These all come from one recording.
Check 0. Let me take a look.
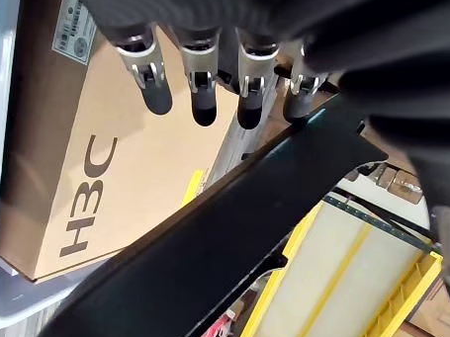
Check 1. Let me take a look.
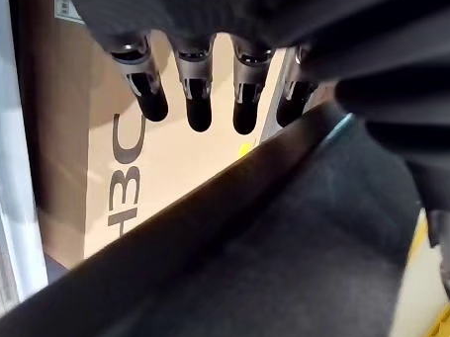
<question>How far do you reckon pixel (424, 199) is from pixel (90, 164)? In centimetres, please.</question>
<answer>28.2 cm</answer>
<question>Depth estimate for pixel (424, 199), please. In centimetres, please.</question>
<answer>7.6 cm</answer>
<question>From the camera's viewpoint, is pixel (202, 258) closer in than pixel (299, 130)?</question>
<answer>yes</answer>
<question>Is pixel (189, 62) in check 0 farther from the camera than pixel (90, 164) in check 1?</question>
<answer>no</answer>
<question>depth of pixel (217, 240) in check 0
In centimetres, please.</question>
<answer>12.1 cm</answer>
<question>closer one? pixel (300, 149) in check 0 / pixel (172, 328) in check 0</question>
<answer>pixel (172, 328) in check 0</answer>
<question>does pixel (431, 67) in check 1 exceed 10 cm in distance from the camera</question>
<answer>no</answer>
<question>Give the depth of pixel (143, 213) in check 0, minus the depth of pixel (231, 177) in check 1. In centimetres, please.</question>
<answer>33.3 cm</answer>
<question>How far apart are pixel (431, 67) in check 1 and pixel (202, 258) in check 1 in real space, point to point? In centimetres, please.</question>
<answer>6.7 cm</answer>
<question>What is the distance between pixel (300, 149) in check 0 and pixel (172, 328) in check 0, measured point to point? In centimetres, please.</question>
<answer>10.1 cm</answer>
